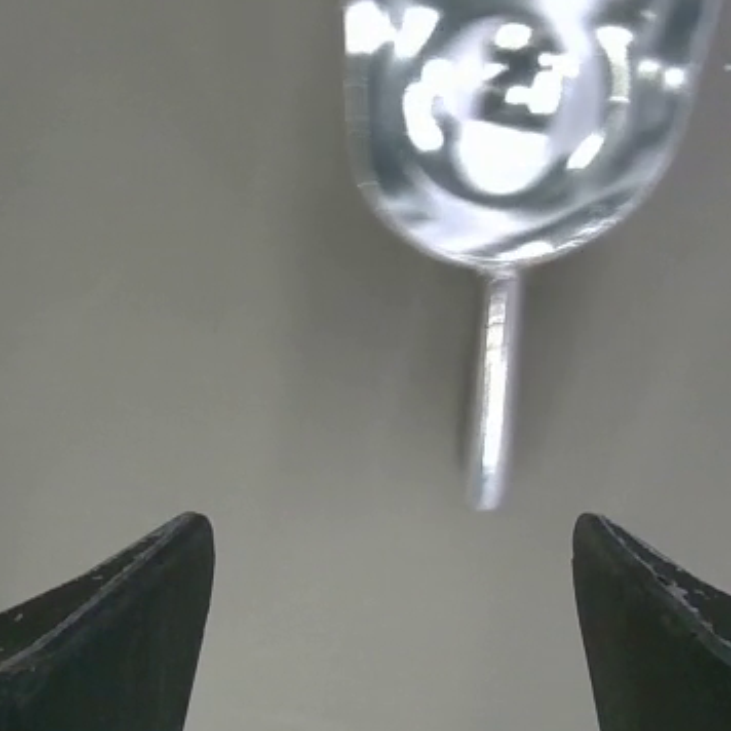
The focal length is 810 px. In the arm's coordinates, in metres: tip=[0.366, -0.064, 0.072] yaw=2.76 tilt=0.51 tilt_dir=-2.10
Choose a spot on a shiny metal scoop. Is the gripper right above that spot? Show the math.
Shiny metal scoop: pixel (467, 130)
Where the gripper would land: (374, 424)
Gap right in the image ≈ 0.018 m
Gap up in the image ≈ 0.070 m
Image right, in the arm's axes = (cos(yaw), sin(yaw)) = (cos(2.76), sin(2.76)) = (-0.928, 0.372)
Image up, in the arm's axes = (-sin(yaw), cos(yaw)) = (-0.372, -0.928)
Move = gap right * image right + gap up * image up = 0.018 * (-0.928, 0.372) + 0.070 * (-0.372, -0.928) = (-0.043, -0.058) m
Goal = tip + move = (0.366, -0.064) + (-0.043, -0.058) = (0.323, -0.122) m
Length of the move = sqrt((-0.043)^2 + (-0.058)^2) = 0.072 m
Lined up (within 0.02 m)? 0.072 >= 0.02, so no
